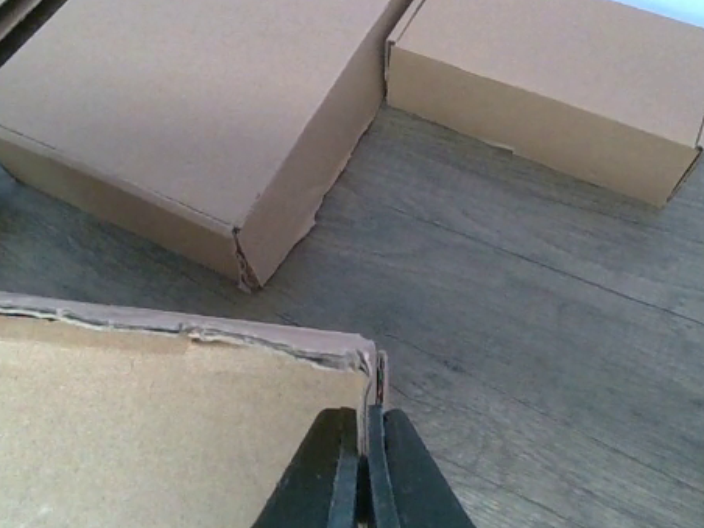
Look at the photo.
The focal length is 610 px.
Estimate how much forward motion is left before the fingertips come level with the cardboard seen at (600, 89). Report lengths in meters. 0.262 m
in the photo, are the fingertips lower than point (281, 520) No
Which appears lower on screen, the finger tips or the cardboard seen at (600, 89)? The finger tips
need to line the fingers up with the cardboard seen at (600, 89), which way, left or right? Right
